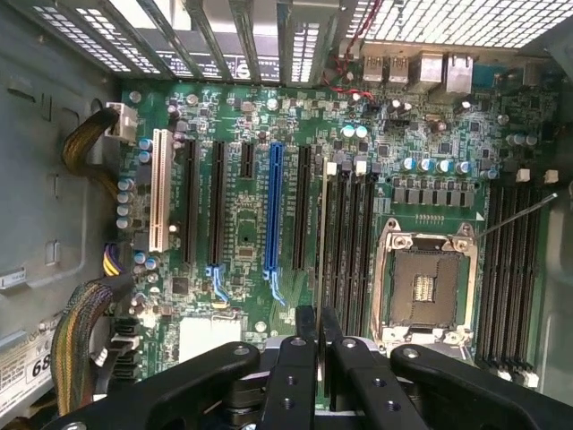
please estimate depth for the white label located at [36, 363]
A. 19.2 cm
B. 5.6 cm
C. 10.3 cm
A. 19.2 cm
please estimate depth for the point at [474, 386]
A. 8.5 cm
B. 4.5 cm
A. 8.5 cm
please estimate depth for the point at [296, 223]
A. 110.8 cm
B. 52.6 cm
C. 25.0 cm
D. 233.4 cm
C. 25.0 cm
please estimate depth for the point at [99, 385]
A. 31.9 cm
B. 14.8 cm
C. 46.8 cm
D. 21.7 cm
D. 21.7 cm
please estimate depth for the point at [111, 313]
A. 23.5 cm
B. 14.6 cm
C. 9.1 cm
A. 23.5 cm
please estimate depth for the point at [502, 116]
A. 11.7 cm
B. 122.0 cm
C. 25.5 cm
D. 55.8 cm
C. 25.5 cm
